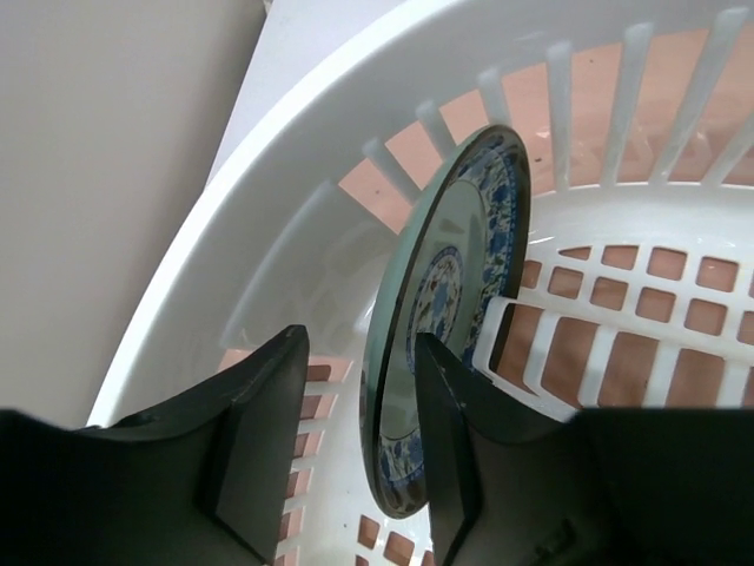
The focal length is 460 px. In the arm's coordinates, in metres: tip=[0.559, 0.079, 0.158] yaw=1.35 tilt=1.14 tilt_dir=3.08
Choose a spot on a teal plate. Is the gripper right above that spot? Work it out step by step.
Teal plate: pixel (456, 258)
Going straight down, the gripper lands at: (440, 363)
Offset right in the image ≈ 0.026 m
Offset up in the image ≈ 0.035 m
Image right, in the arm's axes = (cos(yaw), sin(yaw)) = (cos(1.35), sin(1.35)) = (0.219, 0.976)
Image up, in the arm's axes = (-sin(yaw), cos(yaw)) = (-0.976, 0.219)
Move = offset right × image right + offset up × image up = 0.026 × (0.219, 0.976) + 0.035 × (-0.976, 0.219) = (-0.028, 0.033) m
Goal = tip + move = (0.559, 0.079) + (-0.028, 0.033) = (0.531, 0.112) m
Distance to move = √((-0.028)² + 0.033²) = 0.043 m
Lined up (within 0.02 m)? 0.043 ≥ 0.02, so no
